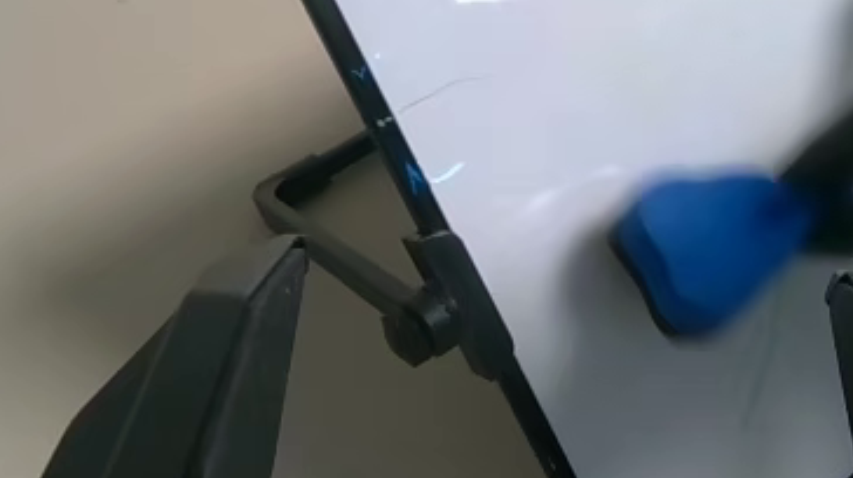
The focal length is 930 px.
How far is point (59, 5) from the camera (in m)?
0.32
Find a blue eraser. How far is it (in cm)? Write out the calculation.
Location: (704, 244)
Opposite edges: (658, 186), (763, 286)
Apparent size = sqrt((763 - 658)**2 + (286 - 186)**2) = 145 px
Actual size ~ 3.5 cm
Depth = focal length * actual size / apparent size = 930 * 3.5 / 145 = 22.4 cm
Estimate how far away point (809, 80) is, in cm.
23.3
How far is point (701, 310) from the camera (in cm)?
20.7
